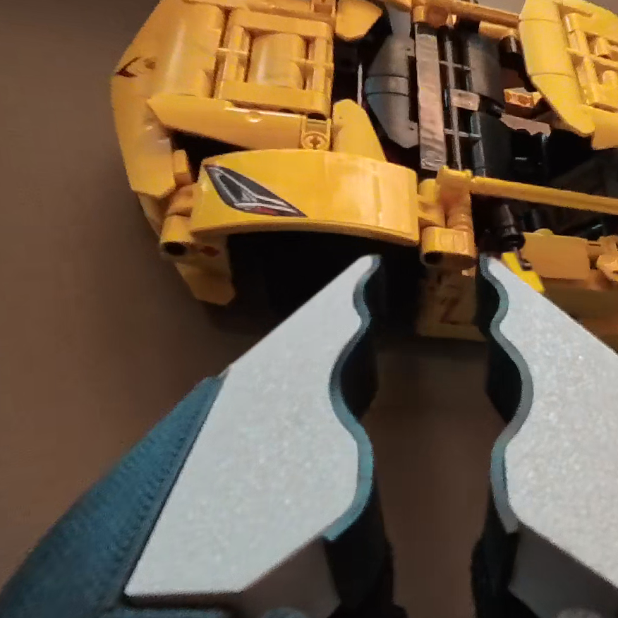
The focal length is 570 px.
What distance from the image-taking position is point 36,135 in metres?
0.20

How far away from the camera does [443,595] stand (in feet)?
0.47

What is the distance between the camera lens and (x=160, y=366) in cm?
17.0

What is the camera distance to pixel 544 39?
15.7 centimetres

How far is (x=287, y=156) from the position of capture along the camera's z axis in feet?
0.49

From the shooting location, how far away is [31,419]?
0.16 metres

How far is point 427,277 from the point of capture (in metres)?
0.16

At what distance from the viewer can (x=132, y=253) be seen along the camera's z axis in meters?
0.19
